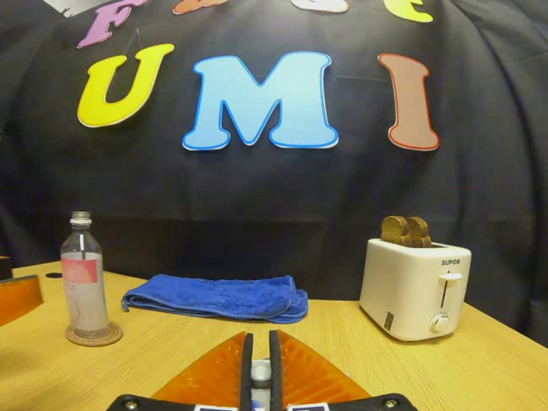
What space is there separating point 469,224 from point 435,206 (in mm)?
110

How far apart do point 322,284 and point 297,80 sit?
0.545 meters

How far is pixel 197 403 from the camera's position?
6.8 centimetres

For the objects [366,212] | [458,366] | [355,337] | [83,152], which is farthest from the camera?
[83,152]

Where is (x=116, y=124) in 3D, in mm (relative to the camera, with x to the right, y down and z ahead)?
(-420, -256, 614)

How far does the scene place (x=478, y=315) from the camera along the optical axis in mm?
391

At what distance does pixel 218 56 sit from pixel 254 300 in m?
0.682

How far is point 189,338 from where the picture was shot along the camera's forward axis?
0.344 metres

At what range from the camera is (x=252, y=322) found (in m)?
0.429

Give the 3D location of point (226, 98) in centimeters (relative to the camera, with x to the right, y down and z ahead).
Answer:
(-11.0, -29.4, 59.7)

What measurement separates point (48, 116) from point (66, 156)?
8.84 inches

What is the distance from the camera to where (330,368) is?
0.096 metres

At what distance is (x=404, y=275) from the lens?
0.346 meters

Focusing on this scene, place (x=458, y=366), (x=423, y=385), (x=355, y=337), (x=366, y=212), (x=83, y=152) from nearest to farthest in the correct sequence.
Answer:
(x=423, y=385), (x=458, y=366), (x=355, y=337), (x=366, y=212), (x=83, y=152)

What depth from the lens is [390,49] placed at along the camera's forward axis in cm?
58.6

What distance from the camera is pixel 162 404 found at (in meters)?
0.059

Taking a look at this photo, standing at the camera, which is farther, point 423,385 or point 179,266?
point 179,266

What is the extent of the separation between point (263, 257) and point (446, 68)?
788 mm

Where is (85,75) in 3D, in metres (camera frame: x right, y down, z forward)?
(-0.612, -0.504, 0.637)

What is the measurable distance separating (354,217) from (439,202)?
223 mm

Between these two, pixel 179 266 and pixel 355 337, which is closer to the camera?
pixel 355 337

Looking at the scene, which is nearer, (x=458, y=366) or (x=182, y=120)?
(x=458, y=366)

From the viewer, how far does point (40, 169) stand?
624 mm
